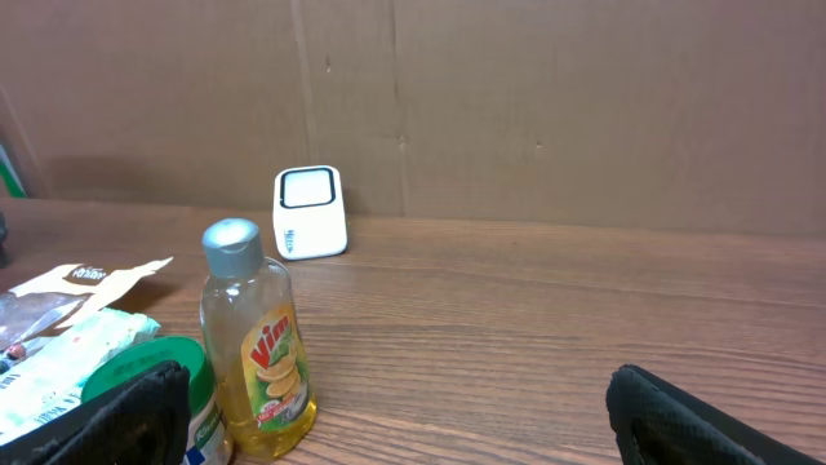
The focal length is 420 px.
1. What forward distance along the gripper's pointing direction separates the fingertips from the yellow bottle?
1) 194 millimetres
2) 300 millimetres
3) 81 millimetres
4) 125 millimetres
4)
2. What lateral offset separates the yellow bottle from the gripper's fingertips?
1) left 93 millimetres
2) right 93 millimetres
1)
